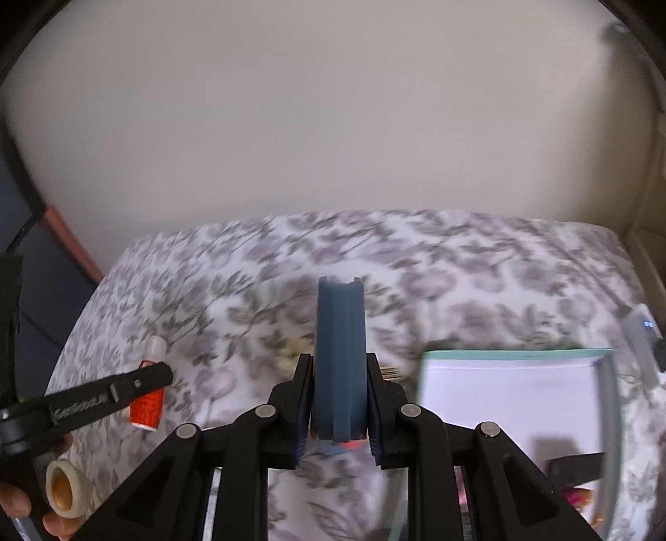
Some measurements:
The 3D distance between the spot at pixel (441, 460) and the dark blue ribbed case at pixel (339, 367) comes to 0.05 metres.
From where the picture was taken, the dark blue ribbed case at pixel (339, 367) is about 0.09 metres away.
In this image, the depth of the spot at pixel (138, 398) is roughly 0.13 metres.
The vector from the spot at pixel (360, 505) to the spot at pixel (342, 410) has a length of 0.18 metres.
